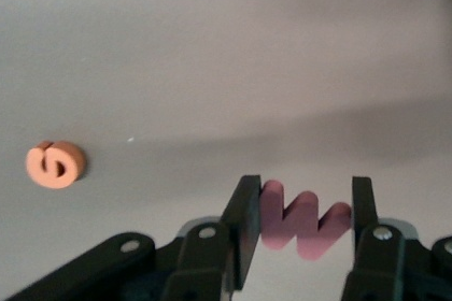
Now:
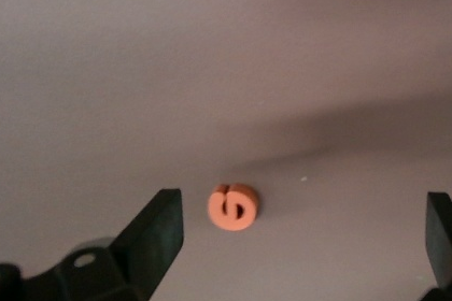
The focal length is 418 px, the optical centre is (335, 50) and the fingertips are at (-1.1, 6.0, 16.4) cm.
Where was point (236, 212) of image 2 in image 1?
[57, 171]
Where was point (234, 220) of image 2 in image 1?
[53, 178]
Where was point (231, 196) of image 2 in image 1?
[52, 153]
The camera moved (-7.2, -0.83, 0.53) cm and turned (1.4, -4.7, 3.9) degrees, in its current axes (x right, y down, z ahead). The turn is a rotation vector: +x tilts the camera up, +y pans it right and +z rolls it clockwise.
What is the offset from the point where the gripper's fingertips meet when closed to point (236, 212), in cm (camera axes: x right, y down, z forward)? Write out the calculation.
In image 1: (57, 171)
Lens distortion: small
Corrected for the turn = (57, 171) rotated by (-1.4, 4.7, -3.9) degrees = (111, 193)
Parallax in x = 111 - 236 = -125 px
Pixels from centre = 111 - 335 = -224 px
Depth = (focal length * move right - pixels from centre * move ahead) / parallax = (418 * (-7.2) - (-224) * 0.53) / (-125) = (-3009.6 - (-118.72)) / (-125) = -2890.88 / (-125) = 23.1 cm
Right of the camera: about -5.5 cm
Down from the camera: about 9.1 cm
From the fingertips = (right, down, depth) - fingertips = (-5.5, 9.1, 23.1) - (-1.1, 6.0, 16.4) = (-4.4, 3.1, 6.7) cm
Between the fingers? no
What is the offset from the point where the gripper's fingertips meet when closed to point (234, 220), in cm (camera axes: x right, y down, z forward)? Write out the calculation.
In image 1: (53, 178)
Lens distortion: small
Corrected for the turn = (53, 178) rotated by (-1.4, 4.7, -3.9) degrees = (107, 200)
Parallax in x = 107 - 234 = -127 px
Pixels from centre = 107 - 335 = -228 px
Depth = (focal length * move right - pixels from centre * move ahead) / parallax = (418 * (-7.2) - (-228) * 0.53) / (-127) = (-3009.6 - (-120.84)) / (-127) = -2888.76 / (-127) = 22.7 cm
Right of the camera: about -5.6 cm
Down from the camera: about 9.4 cm
From the fingertips = (right, down, depth) - fingertips = (-5.6, 9.4, 22.7) - (-1.1, 6.0, 16.4) = (-4.5, 3.4, 6.3) cm
Between the fingers? no
